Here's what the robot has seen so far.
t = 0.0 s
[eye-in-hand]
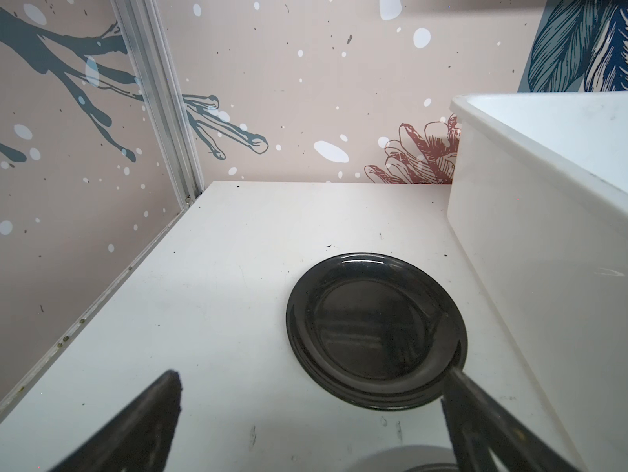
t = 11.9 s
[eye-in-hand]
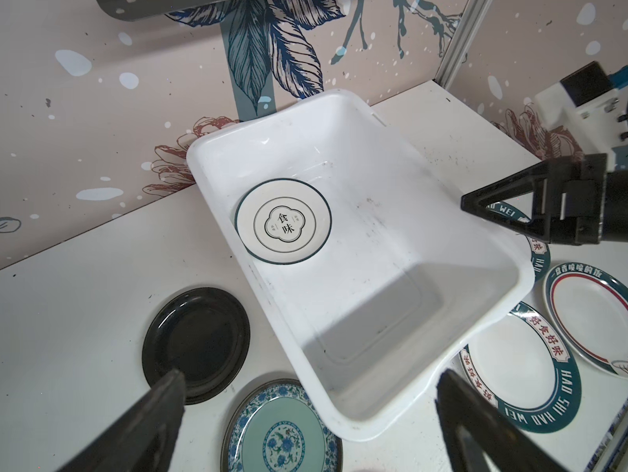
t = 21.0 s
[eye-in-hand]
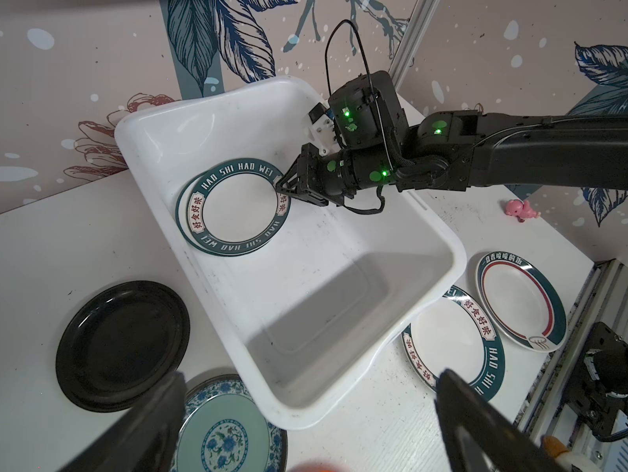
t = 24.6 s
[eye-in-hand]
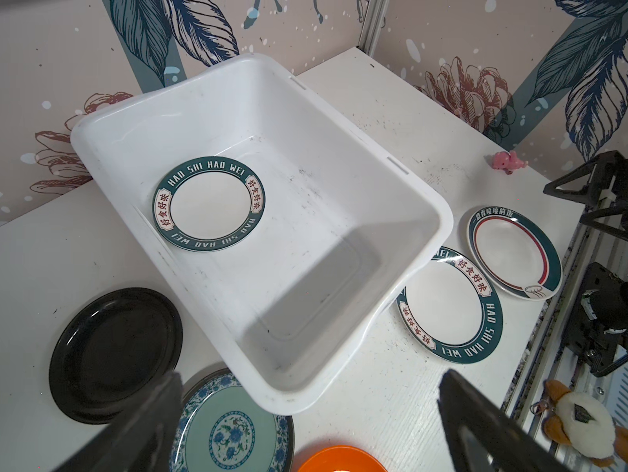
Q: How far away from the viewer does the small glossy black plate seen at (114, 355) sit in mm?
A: 342
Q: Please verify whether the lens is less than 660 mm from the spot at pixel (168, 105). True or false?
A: True.
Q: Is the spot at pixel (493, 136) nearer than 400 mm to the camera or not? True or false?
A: False.
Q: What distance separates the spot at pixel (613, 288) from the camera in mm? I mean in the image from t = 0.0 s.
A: 132
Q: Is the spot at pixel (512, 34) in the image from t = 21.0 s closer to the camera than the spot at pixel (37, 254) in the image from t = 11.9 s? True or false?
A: False.
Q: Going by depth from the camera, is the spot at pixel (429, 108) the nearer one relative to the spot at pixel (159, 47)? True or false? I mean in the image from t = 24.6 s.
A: False.
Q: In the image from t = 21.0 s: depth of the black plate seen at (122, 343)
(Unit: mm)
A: 350
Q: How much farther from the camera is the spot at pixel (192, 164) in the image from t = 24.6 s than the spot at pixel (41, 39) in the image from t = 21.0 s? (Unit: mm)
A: 151
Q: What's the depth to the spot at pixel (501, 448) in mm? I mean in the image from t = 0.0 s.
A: 69
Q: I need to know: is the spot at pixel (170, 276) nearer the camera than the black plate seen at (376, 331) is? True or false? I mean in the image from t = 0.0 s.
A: False.
